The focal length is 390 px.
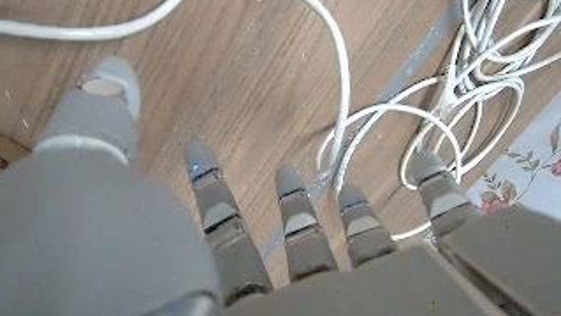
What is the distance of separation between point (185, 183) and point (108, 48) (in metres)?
0.111

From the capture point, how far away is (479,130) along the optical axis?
0.461 meters

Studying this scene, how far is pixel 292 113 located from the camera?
0.313m

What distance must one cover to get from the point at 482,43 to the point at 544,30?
0.112 metres

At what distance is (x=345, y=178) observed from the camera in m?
0.391

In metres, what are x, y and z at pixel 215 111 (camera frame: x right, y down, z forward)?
(-0.046, -0.030, 0.275)

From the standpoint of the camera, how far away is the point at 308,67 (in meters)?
0.294

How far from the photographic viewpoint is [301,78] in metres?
0.297

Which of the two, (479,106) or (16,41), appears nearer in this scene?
(16,41)

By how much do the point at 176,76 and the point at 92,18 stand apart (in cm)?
5.7

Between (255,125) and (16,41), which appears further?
(255,125)

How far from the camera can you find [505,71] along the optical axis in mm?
414

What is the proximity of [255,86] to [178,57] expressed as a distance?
61 millimetres

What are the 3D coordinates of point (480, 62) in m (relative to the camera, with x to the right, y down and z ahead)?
(0.171, -0.075, 0.349)

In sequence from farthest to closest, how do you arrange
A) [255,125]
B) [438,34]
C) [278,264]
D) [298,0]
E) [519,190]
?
1. [519,190]
2. [278,264]
3. [438,34]
4. [255,125]
5. [298,0]

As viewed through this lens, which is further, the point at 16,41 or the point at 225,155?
the point at 225,155

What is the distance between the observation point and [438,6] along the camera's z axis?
0.326 metres

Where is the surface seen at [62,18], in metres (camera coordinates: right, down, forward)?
(-0.112, -0.065, 0.198)

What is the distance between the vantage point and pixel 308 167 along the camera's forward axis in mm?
358

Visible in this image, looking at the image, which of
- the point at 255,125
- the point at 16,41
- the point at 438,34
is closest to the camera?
the point at 16,41

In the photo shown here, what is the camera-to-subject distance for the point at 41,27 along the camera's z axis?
19.2 centimetres

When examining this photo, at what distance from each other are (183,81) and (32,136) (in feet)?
0.304

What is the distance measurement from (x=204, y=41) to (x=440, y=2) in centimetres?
19.8
